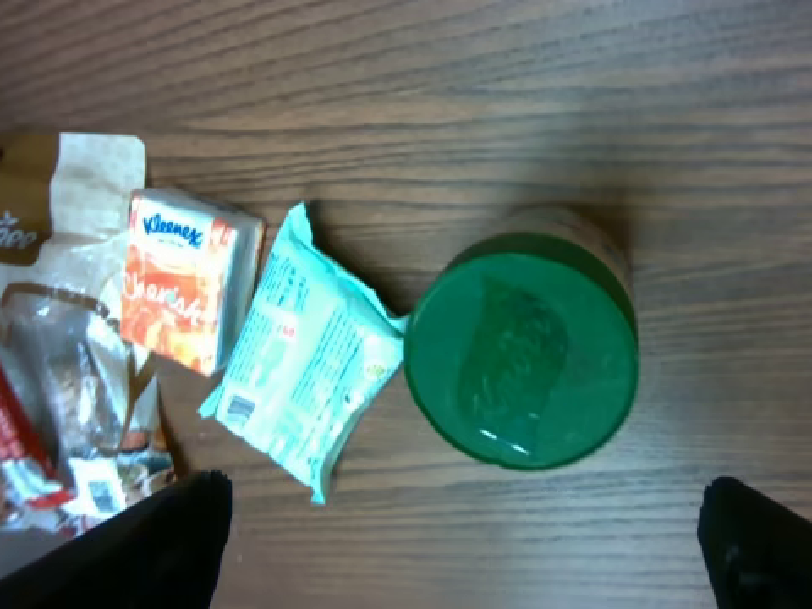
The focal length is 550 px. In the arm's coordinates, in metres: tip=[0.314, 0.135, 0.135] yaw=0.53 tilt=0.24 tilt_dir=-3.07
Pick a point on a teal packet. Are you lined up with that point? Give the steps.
Teal packet: pixel (320, 347)
Where the gripper would land: (515, 359)
Error right in the image: about -0.092 m
Error up in the image: about -0.030 m (as if seen from straight overhead; perspective puts the point's pixel above the landing spot)
Image right, in the arm's axes = (cos(yaw), sin(yaw)) = (cos(0.53), sin(0.53)) = (0.863, 0.506)
Image up, in the arm's axes = (-sin(yaw), cos(yaw)) = (-0.506, 0.863)
Move = error right * image right + error up * image up = -0.092 * (0.863, 0.506) + (-0.030) * (-0.506, 0.863) = (-0.064, -0.072) m
Target = tip + move = (0.314, 0.135) + (-0.064, -0.072) = (0.250, 0.063) m
Length of the move = sqrt((-0.064)^2 + (-0.072)^2) = 0.096 m
Lined up (within 0.02 m)? 0.096 >= 0.02, so no
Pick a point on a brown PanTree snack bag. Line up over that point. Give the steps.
Brown PanTree snack bag: pixel (29, 192)
Where the gripper would land: (515, 359)
Error right in the image: about -0.244 m
Error up in the image: about 0.031 m
Image right, in the arm's axes = (cos(yaw), sin(yaw)) = (cos(0.53), sin(0.53)) = (0.863, 0.506)
Image up, in the arm's axes = (-sin(yaw), cos(yaw)) = (-0.506, 0.863)
Move = error right * image right + error up * image up = -0.244 * (0.863, 0.506) + 0.031 * (-0.506, 0.863) = (-0.226, -0.097) m
Target = tip + move = (0.314, 0.135) + (-0.226, -0.097) = (0.088, 0.038) m
Length of the move = sqrt((-0.226)^2 + (-0.097)^2) = 0.246 m
Lined up already (within 0.02 m)? 0.246 >= 0.02, so no
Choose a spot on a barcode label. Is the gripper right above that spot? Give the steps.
Barcode label: pixel (102, 493)
Where the gripper would land: (515, 359)
Error right in the image: about -0.226 m
Error up in the image: about -0.126 m
Image right, in the arm's axes = (cos(yaw), sin(yaw)) = (cos(0.53), sin(0.53)) = (0.863, 0.506)
Image up, in the arm's axes = (-sin(yaw), cos(yaw)) = (-0.506, 0.863)
Move = error right * image right + error up * image up = -0.226 * (0.863, 0.506) + (-0.126) * (-0.506, 0.863) = (-0.131, -0.223) m
Target = tip + move = (0.314, 0.135) + (-0.131, -0.223) = (0.183, -0.088) m
Length of the move = sqrt((-0.131)^2 + (-0.223)^2) = 0.259 m
Lined up (within 0.02 m)? 0.259 >= 0.02, so no
